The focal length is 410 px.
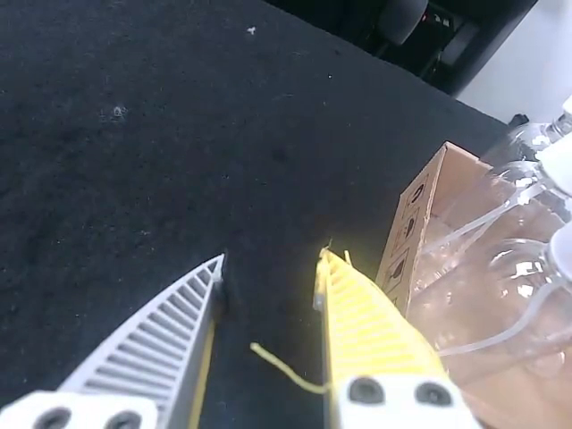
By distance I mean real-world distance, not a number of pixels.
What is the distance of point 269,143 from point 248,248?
0.084 m

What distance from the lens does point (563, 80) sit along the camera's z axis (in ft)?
4.620

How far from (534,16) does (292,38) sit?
152.7cm

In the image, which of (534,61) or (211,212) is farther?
(534,61)

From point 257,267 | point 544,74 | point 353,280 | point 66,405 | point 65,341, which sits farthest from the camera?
point 544,74

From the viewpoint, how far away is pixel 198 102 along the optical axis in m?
0.272

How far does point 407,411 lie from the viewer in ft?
0.236

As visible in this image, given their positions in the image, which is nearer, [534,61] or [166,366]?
[166,366]

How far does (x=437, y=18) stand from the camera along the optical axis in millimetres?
1553

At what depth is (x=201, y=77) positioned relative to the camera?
0.289 m

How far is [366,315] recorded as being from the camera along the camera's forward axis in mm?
102

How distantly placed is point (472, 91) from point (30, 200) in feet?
6.154

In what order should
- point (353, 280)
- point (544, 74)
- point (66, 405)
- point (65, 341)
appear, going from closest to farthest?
point (66, 405) < point (353, 280) < point (65, 341) < point (544, 74)

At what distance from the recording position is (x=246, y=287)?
201 millimetres

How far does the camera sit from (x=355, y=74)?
35.5 centimetres

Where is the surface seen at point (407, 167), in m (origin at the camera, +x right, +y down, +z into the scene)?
(0.097, -0.030, 0.298)

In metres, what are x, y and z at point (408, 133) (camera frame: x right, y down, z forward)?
(0.106, -0.060, 0.325)

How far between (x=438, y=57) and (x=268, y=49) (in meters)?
1.611

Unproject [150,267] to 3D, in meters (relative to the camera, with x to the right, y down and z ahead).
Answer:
(-0.059, 0.028, 0.192)

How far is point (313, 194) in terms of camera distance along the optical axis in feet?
0.828

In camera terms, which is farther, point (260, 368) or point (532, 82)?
point (532, 82)

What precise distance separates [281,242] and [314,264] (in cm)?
2.2

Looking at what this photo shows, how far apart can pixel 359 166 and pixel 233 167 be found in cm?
9.1
